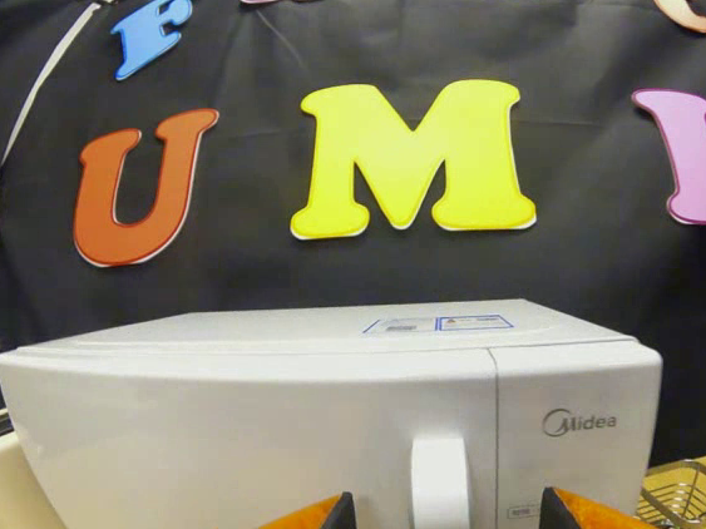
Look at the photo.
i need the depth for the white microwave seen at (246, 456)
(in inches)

Roughly 6.0 inches.

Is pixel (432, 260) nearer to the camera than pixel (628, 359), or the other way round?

Pixel (628, 359).

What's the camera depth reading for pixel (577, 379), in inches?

Roughly 4.9 inches.

